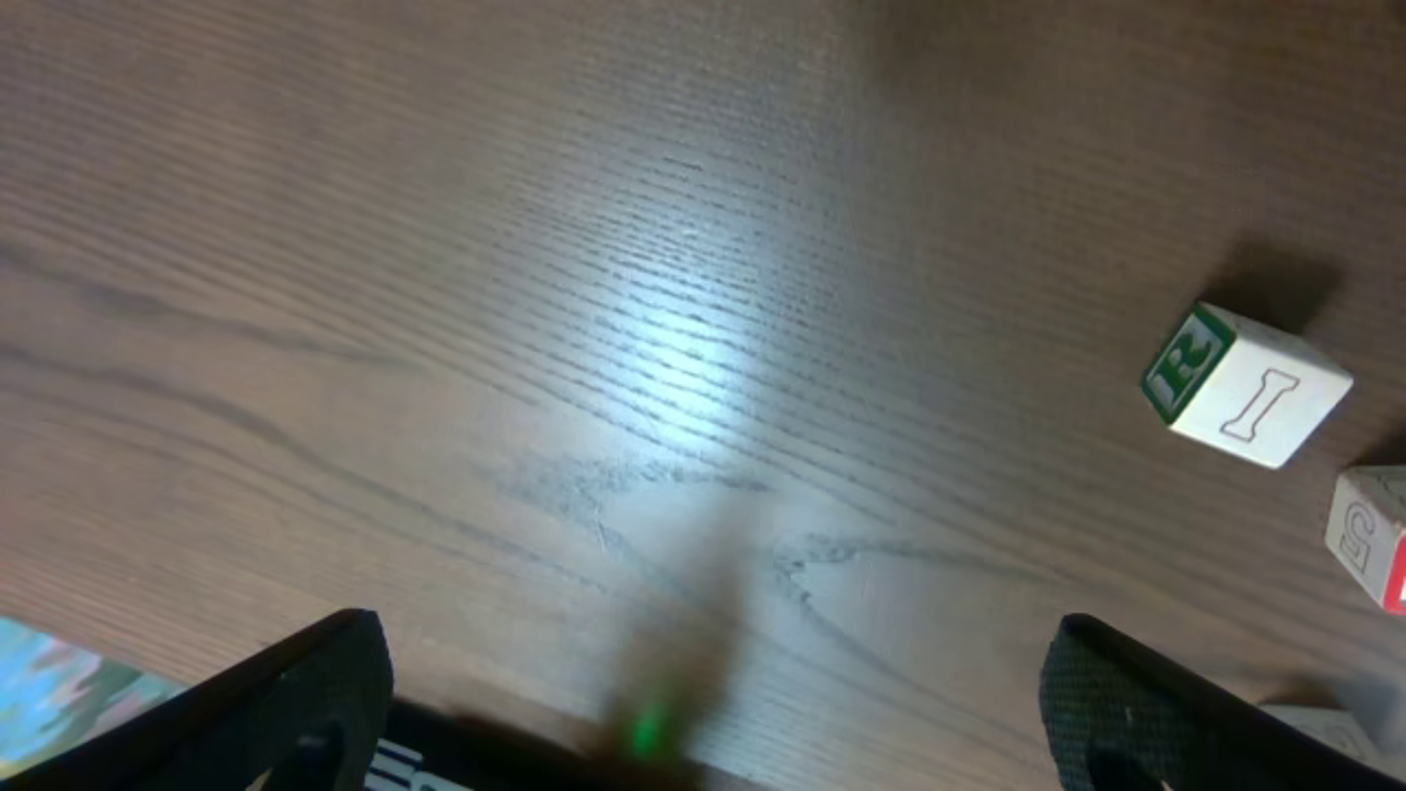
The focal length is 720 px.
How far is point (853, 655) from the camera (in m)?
0.29
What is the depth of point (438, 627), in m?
0.34
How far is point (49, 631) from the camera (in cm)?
42.0
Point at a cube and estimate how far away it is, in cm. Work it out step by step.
Location: (1242, 385)
Edges: (1219, 449), (1268, 329)
Size in pixels = sqrt((1268 - 1219)**2 + (449 - 329)**2) = 130 px
Real size ~ 3.3 cm
Depth = focal length * real size / size in pixels = 720 * 3.3 / 130 = 18.3 cm
